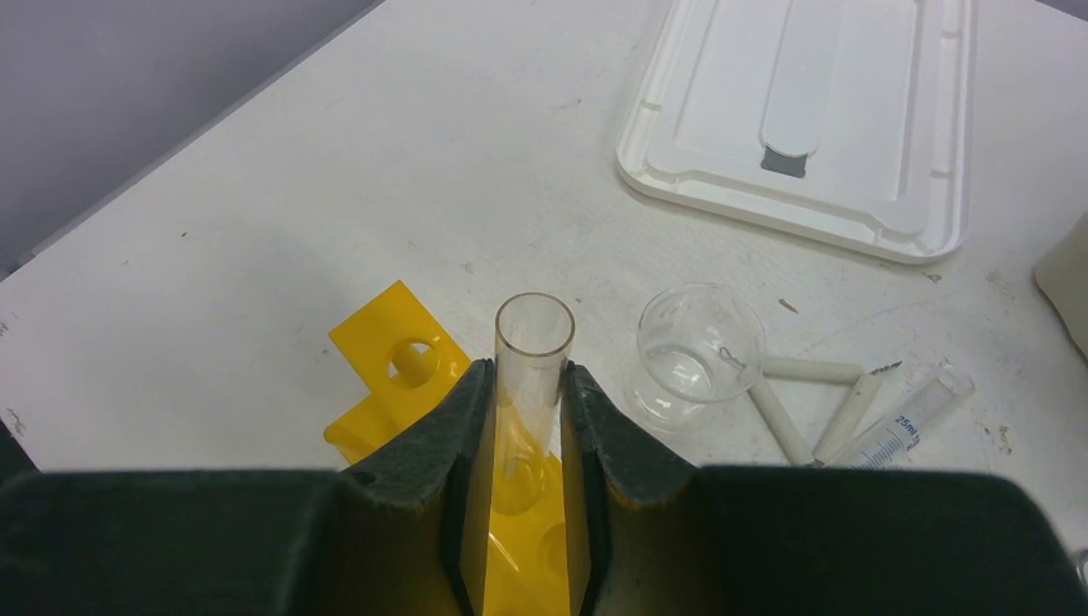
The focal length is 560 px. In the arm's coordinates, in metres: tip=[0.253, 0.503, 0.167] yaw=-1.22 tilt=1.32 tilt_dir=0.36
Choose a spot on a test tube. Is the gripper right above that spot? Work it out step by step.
Test tube: at (534, 320)
Spot straight below the gripper: (528, 375)
Gap right in the picture ≈ 0.002 m
Gap up in the picture ≈ 0.010 m
Picture right, in the arm's axes = (cos(yaw), sin(yaw)) = (cos(-1.22), sin(-1.22)) = (0.344, -0.939)
Picture up, in the arm's axes = (-sin(yaw), cos(yaw)) = (0.939, 0.344)
Move = gap right × picture right + gap up × picture up = 0.002 × (0.344, -0.939) + 0.010 × (0.939, 0.344) = (0.010, 0.002) m
Goal = tip + move = (0.253, 0.503) + (0.010, 0.002) = (0.263, 0.505) m
Length of the move = √(0.010² + 0.002²) = 0.010 m
Lined up (within 0.02 m)? 0.010 < 0.02, so yes
